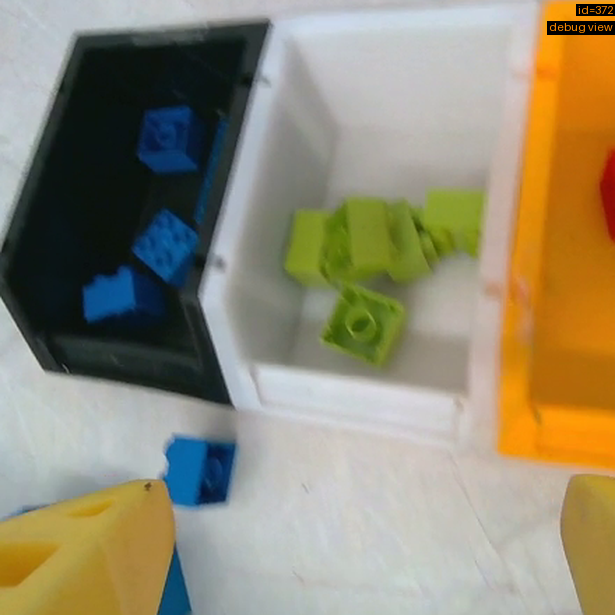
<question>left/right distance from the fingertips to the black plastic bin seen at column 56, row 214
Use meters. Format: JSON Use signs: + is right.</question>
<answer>{"right_m": -0.163}</answer>
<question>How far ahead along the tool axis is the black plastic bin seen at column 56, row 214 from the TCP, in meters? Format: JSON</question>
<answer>{"result_m": 0.213}</answer>
